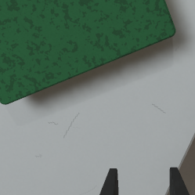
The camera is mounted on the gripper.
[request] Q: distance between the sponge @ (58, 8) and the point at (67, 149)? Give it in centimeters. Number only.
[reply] 10.2
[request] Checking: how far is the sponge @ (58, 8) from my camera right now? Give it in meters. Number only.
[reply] 0.196
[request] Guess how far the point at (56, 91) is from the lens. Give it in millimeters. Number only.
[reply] 243
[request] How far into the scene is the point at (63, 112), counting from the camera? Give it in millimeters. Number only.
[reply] 248
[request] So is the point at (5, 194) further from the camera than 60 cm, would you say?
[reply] nope
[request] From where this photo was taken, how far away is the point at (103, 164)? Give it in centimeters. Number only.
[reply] 25.9
